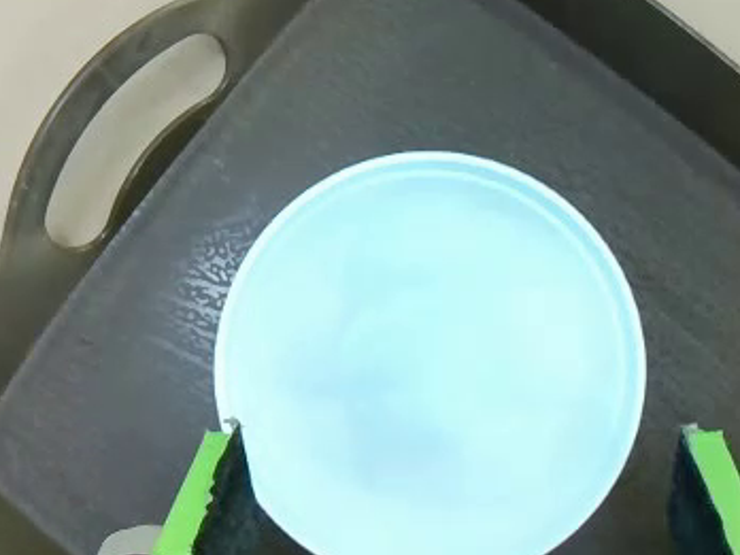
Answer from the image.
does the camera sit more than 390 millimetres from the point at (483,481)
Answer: no
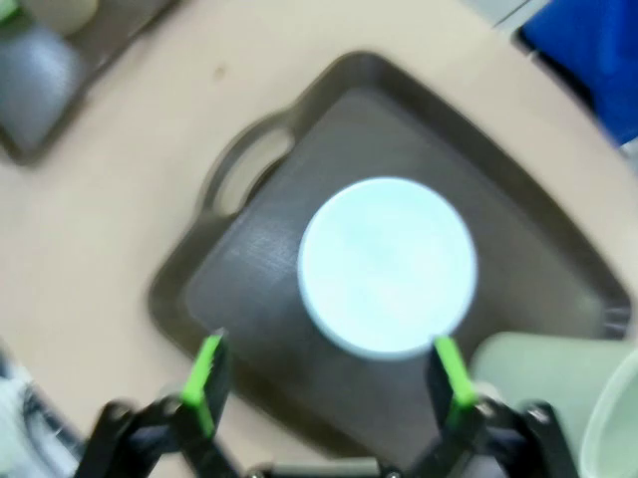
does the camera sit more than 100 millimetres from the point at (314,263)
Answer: yes
